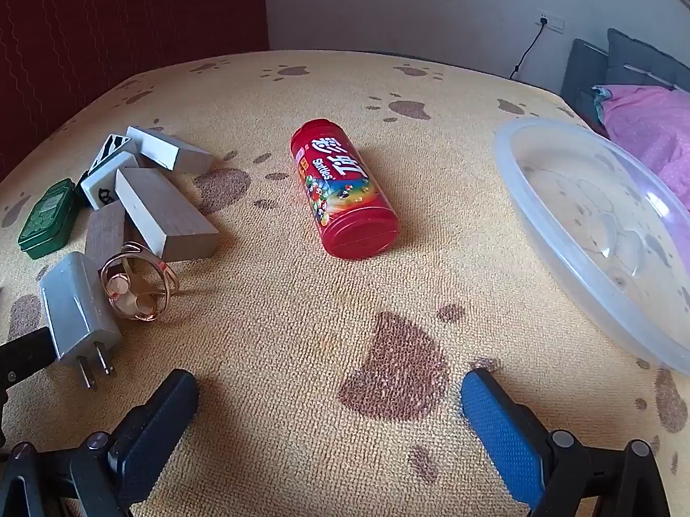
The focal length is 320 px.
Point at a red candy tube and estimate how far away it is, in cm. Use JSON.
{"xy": [356, 220], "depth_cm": 12.4}
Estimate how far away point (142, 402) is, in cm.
10.2
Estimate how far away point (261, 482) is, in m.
0.088
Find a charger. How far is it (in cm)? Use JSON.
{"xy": [85, 332], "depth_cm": 9.5}
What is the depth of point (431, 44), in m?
1.153
